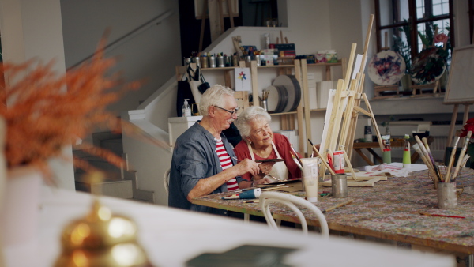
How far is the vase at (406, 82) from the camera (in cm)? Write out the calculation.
Opposite edges: (406, 74), (406, 91)
Physical span: about 22.9 cm
Span in pixels = 91 - 74 = 17 px
Focal length: about 560 px
Depth = focal length * physical span / span in pixels = 560 * 22.9 / 17 = 754.4 cm
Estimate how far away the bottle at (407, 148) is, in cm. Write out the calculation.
Opposite edges: (406, 134), (406, 167)
Physical span: about 22.6 cm
Span in pixels = 167 - 134 = 33 px
Depth = focal length * physical span / span in pixels = 560 * 22.6 / 33 = 383.5 cm
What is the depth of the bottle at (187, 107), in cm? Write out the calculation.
Opposite edges: (185, 98), (186, 116)
Physical span: about 20.5 cm
Span in pixels = sqrt((186 - 185)^2 + (116 - 98)^2) = 18 px
Depth = focal length * physical span / span in pixels = 560 * 20.5 / 18 = 637.8 cm
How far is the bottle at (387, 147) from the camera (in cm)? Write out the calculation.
Opposite edges: (386, 134), (387, 163)
Physical span: about 20.8 cm
Span in pixels = sqrt((387 - 386)^2 + (163 - 134)^2) = 29 px
Depth = focal length * physical span / span in pixels = 560 * 20.8 / 29 = 401.7 cm
